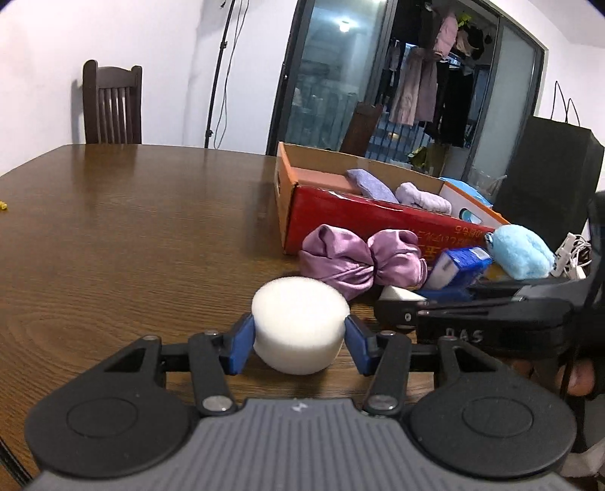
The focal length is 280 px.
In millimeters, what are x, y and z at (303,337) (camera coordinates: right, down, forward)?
(1, 42, 134)

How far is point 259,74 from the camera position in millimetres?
1534

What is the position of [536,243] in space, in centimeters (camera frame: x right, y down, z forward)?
(26.3, -0.9, 23.4)

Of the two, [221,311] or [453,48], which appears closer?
[221,311]

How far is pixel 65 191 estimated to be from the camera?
298mm

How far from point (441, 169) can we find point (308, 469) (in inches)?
155.86

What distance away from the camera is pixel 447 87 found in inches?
103.34

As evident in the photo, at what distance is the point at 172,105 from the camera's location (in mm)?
1356

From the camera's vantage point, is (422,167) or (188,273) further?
(422,167)

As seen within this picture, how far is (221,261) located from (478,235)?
0.278 m

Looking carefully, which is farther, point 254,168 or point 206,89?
point 206,89

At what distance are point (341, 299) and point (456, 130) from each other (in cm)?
360.8

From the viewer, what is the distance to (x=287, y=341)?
0.134m

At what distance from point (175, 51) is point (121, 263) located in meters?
1.502

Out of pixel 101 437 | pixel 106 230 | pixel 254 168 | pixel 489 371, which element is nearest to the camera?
pixel 101 437

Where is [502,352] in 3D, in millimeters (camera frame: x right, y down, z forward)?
(97, 49, 105)

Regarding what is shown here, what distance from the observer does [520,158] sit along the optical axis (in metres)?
0.556

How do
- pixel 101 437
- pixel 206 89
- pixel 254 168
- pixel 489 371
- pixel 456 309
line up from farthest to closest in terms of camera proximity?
1. pixel 206 89
2. pixel 254 168
3. pixel 456 309
4. pixel 489 371
5. pixel 101 437

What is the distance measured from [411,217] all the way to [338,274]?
0.116 meters

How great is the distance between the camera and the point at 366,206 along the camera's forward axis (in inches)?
9.98

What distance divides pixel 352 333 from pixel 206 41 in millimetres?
1951

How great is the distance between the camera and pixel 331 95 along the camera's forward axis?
1.812m

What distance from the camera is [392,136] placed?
3.326 metres
